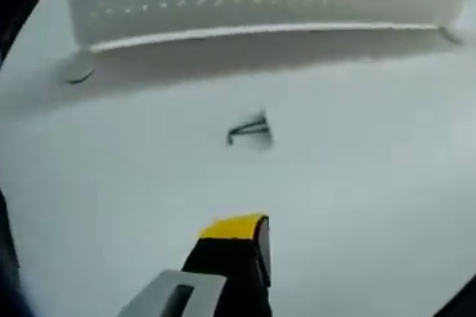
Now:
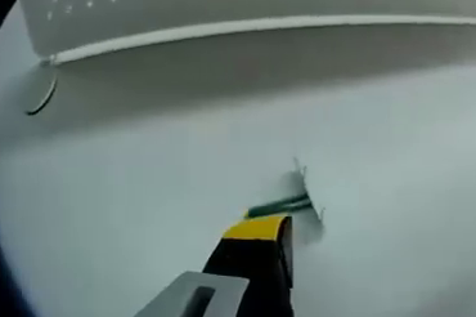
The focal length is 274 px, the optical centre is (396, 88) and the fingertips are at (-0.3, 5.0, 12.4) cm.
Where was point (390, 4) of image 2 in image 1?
[343, 14]
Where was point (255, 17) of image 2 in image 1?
[239, 25]
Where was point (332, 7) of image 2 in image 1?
[296, 17]
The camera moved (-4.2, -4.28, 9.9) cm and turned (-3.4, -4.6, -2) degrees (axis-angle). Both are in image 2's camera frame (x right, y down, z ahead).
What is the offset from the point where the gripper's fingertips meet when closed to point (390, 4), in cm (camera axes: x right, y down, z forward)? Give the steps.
Match in image 1: (343, 14)
Lens distortion: too large to triangulate
Depth ≈ 30.1 cm
Right of the camera ≈ -0.7 cm
Down from the camera ≈ -9.5 cm
Offset = (right, down, depth) - fingertips = (-0.7, -9.5, 30.1) - (-0.3, 5.0, 12.4) = (-0.4, -14.5, 17.7) cm
Is that point where the fingertips would close? no
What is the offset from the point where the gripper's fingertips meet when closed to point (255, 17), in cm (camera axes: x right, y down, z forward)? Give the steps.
Match in image 1: (239, 25)
Lens distortion: too large to triangulate
Depth ≈ 21.8 cm
Right of the camera ≈ -12.8 cm
Down from the camera ≈ -6.4 cm
Offset = (right, down, depth) - fingertips = (-12.8, -6.4, 21.8) - (-0.3, 5.0, 12.4) = (-12.5, -11.4, 9.4) cm
Is that point where the fingertips would close? no
